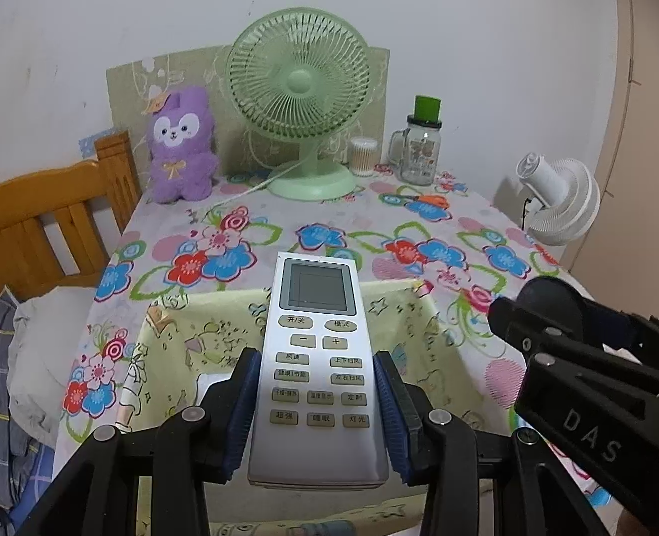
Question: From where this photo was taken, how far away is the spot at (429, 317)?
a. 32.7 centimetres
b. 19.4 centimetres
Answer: b

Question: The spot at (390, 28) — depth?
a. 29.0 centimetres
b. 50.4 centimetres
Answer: b

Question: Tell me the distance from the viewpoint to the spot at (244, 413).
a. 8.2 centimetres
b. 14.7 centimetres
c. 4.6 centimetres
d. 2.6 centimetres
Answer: a

